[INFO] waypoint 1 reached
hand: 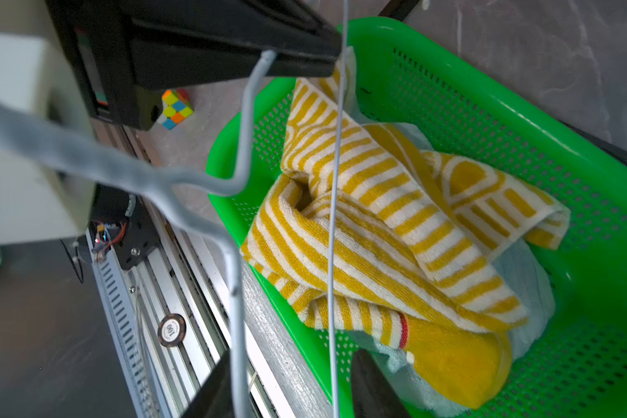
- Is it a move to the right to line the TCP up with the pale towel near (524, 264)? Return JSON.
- {"value": true}
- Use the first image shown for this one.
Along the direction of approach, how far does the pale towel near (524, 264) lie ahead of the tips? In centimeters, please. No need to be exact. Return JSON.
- {"value_cm": 15}
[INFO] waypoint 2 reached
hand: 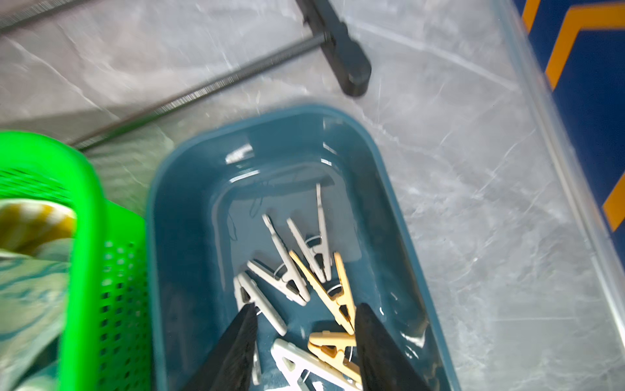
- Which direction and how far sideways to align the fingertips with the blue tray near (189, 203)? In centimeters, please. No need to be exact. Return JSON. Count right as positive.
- {"right_cm": -10}
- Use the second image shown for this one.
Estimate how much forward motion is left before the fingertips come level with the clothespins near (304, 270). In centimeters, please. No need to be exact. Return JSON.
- {"value_cm": 8}
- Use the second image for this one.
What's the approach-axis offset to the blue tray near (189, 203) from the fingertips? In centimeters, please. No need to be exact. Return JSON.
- {"value_cm": 10}
